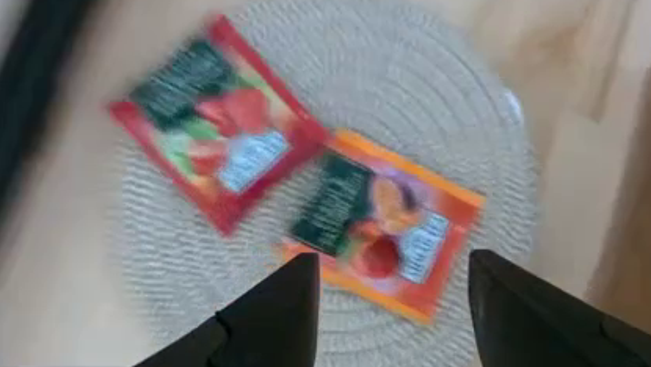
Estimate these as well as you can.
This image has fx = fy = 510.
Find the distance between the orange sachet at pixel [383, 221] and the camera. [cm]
Looks like 22.9 centimetres.
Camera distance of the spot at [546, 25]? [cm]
Roughly 25.2 centimetres.
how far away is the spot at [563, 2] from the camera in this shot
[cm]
Somewhere near 25.3 centimetres.
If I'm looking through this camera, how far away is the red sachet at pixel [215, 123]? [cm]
I'd estimate 22.2 centimetres.
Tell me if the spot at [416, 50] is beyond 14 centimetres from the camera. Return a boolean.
true
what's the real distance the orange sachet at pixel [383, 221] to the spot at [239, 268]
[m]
Around 0.068 metres.
